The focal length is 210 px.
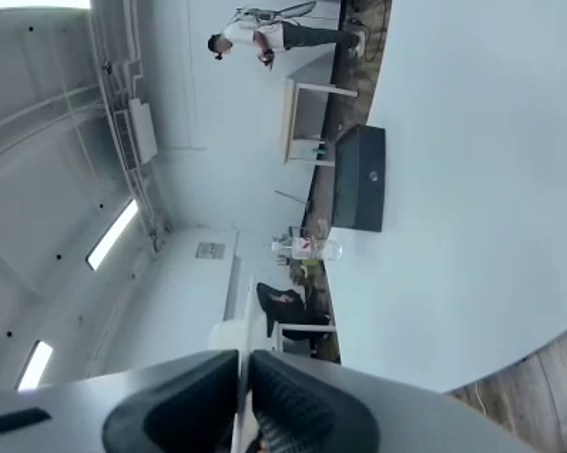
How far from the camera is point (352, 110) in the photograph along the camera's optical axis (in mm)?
2394

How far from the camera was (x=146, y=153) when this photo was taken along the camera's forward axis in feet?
9.050

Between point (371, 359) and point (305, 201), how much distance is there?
386.7 centimetres

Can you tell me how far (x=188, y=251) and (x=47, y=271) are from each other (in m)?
2.461

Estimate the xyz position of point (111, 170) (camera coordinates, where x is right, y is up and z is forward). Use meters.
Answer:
(-2.625, 0.953, 2.656)

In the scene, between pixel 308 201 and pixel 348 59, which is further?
pixel 308 201

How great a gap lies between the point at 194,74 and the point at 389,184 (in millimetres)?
3419

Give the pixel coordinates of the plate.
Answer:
(240, 385)

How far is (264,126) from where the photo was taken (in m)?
3.252

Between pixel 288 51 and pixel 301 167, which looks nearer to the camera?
pixel 288 51

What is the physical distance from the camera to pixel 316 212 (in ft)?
12.349

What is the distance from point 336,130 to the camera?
114.02 inches

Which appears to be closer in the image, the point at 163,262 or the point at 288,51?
the point at 288,51

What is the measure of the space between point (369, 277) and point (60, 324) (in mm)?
3090

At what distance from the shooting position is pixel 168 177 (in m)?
3.592

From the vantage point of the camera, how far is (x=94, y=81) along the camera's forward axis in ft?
6.705

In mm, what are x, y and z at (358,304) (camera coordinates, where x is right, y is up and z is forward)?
(198, -197, 533)

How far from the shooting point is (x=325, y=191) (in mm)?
3381
